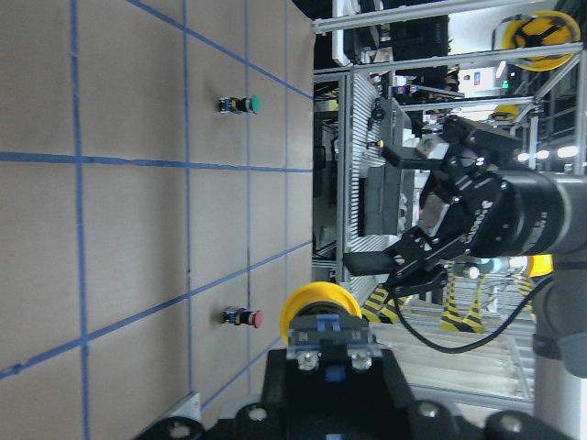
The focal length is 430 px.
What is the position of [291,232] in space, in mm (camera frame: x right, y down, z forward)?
(-15, 32, 1276)

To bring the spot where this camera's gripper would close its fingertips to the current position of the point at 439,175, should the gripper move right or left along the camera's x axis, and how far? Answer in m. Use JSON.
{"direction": "right", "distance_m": 0.089}

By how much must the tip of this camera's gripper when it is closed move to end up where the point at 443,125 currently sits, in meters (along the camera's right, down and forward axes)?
(0.088, -0.124, 0.131)

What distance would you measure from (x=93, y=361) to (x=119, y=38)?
0.46 m

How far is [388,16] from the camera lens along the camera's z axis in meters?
1.27

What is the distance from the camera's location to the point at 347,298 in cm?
20.0

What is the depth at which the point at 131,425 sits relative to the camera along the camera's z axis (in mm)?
660

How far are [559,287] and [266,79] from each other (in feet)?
2.78

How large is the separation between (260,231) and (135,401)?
0.51 m

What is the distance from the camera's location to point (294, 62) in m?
1.25

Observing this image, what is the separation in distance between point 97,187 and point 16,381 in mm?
255

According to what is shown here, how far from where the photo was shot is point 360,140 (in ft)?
7.14

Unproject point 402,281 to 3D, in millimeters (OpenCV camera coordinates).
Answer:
(83, 47, 334)

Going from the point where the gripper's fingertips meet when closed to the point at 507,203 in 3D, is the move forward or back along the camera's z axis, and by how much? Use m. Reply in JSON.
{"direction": "forward", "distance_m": 0.153}

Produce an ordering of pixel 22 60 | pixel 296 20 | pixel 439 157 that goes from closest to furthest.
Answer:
pixel 439 157 → pixel 22 60 → pixel 296 20

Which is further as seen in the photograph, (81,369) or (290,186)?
(290,186)

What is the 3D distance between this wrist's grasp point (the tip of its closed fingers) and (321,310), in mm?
30

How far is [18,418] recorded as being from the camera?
0.48 metres

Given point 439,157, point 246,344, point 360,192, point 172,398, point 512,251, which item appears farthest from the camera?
point 360,192

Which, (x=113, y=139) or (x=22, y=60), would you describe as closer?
(x=22, y=60)

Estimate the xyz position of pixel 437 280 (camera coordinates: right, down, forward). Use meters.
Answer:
(0.109, 0.045, 0.328)

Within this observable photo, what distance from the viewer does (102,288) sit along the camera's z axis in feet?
1.95

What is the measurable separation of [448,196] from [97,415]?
56.4cm

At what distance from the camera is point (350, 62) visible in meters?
2.08

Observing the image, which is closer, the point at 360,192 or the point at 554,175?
the point at 554,175

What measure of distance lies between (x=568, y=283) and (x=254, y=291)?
0.75m

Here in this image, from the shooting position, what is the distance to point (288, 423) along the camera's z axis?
5.12 inches
